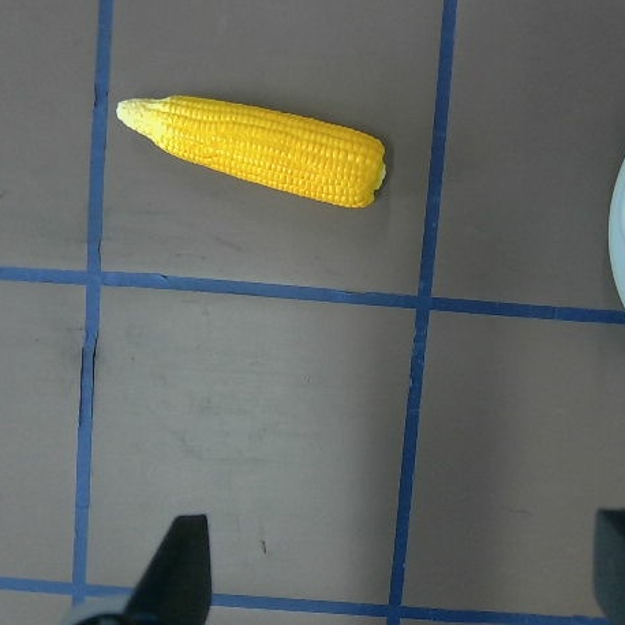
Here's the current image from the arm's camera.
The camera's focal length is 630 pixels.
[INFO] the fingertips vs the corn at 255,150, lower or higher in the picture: Lower.
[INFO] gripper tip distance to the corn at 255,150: 29.7 centimeters.
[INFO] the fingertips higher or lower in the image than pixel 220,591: Higher.
